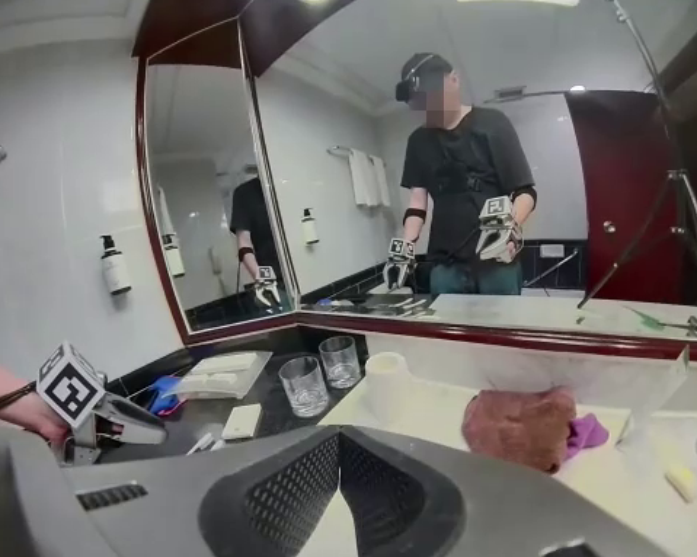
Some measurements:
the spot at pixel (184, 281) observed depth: 1454 mm
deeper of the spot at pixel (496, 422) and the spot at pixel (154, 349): the spot at pixel (154, 349)
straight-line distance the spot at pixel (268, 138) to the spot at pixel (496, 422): 1212 mm
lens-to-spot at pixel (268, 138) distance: 902 mm
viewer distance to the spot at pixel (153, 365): 500 mm
